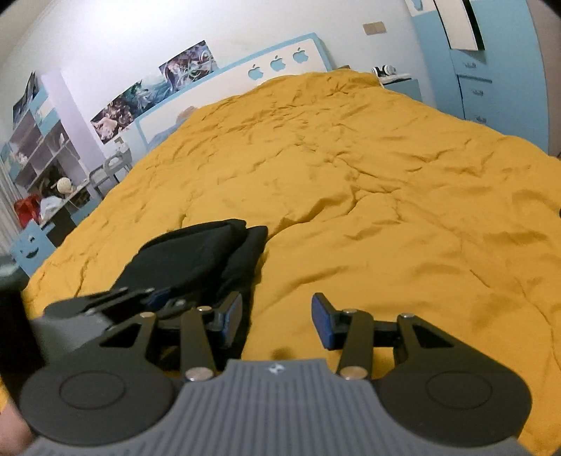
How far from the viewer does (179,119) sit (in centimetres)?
185.7

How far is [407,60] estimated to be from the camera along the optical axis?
157.4cm

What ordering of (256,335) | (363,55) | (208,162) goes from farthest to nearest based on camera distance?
(363,55), (208,162), (256,335)

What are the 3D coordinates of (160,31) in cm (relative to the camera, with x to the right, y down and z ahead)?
(-94.8, -167.7, 148.9)

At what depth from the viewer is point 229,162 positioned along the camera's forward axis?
0.841m

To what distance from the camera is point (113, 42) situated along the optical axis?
1.472 meters

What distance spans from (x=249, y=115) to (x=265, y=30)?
0.929 metres

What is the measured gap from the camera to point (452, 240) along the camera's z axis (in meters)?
0.216

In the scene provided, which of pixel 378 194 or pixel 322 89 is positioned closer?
pixel 378 194

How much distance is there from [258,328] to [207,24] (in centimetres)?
221.3

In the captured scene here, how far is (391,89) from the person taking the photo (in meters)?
1.427

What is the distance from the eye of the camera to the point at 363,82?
1152 millimetres

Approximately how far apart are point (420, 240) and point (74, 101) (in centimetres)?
288.3

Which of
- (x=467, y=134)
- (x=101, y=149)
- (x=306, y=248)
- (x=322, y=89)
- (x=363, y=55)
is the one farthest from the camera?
(x=101, y=149)

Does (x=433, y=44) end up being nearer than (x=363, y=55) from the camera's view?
Yes

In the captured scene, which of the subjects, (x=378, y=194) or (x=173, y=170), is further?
(x=173, y=170)

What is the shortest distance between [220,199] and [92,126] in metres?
2.310

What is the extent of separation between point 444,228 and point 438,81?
2.094 meters

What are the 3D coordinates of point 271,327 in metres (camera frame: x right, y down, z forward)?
(-0.005, 0.080, 0.223)

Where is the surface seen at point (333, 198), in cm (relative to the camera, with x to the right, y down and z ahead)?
(8.2, -5.6, 37.6)

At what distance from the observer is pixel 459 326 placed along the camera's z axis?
14.7 centimetres

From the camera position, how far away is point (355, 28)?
1472 millimetres

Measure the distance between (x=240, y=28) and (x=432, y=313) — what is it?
217.0 centimetres
